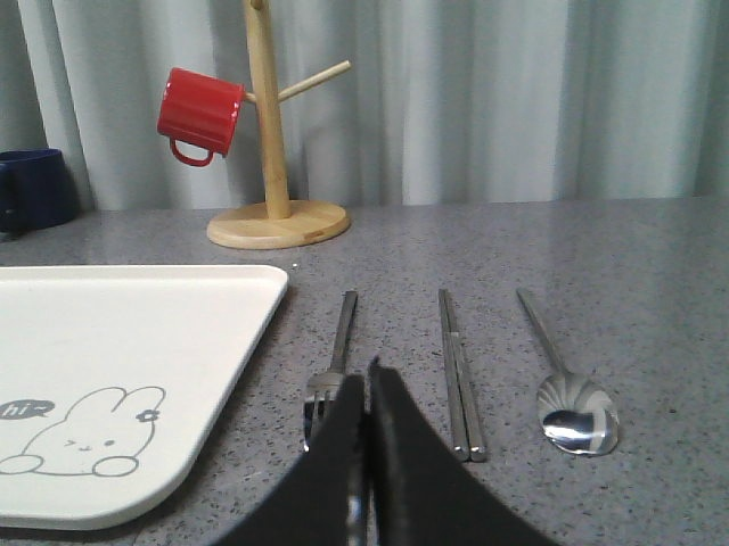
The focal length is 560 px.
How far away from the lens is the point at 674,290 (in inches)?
16.26

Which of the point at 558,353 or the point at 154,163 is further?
the point at 154,163

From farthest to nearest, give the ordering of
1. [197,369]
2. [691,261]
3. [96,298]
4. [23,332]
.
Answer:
[691,261], [96,298], [23,332], [197,369]

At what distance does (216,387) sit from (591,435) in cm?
19.5

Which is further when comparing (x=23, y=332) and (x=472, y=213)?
(x=472, y=213)

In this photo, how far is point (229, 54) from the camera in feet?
2.063

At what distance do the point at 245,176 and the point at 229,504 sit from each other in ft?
1.648

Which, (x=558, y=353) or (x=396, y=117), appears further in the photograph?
(x=396, y=117)

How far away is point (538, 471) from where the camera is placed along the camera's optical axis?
0.803ft

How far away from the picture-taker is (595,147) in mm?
650

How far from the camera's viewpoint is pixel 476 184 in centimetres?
67.2

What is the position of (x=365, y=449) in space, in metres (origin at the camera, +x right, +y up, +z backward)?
(0.001, -0.029, -0.086)

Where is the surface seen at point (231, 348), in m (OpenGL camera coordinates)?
(-0.082, -0.056, -0.355)

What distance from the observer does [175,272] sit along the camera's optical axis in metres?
0.462

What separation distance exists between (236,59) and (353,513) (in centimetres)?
63.6

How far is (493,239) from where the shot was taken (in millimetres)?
538

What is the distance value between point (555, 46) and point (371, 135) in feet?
0.719

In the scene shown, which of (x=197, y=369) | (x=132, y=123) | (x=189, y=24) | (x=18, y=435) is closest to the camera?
(x=18, y=435)

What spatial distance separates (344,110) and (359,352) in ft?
1.231

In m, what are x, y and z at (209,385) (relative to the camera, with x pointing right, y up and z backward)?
(-0.086, -0.071, -0.317)

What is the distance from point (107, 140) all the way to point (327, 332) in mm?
458

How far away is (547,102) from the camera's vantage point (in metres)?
0.625

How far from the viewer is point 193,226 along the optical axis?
619 mm
